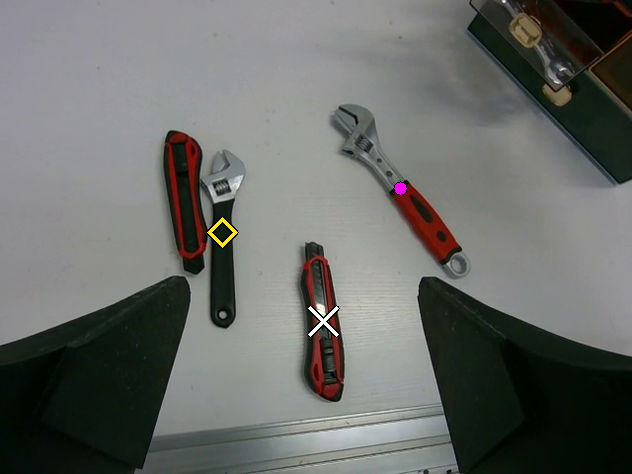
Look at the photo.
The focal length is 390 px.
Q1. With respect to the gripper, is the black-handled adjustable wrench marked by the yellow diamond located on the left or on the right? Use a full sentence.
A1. Relative to the gripper, the black-handled adjustable wrench marked by the yellow diamond is on the left.

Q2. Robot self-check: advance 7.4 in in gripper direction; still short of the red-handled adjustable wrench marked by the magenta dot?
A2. yep

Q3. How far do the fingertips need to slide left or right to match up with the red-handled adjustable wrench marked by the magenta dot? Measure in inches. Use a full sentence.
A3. The off-center distance of the red-handled adjustable wrench marked by the magenta dot from the gripper centerline is 4 in to the right.

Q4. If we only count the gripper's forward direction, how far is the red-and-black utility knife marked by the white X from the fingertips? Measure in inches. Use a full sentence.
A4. The approach depth from the fingertips to the red-and-black utility knife marked by the white X is about 4 in.

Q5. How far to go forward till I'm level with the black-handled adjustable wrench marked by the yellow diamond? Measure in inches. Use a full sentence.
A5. The remaining forward travel before the fingers are even with the black-handled adjustable wrench marked by the yellow diamond is 7 in.

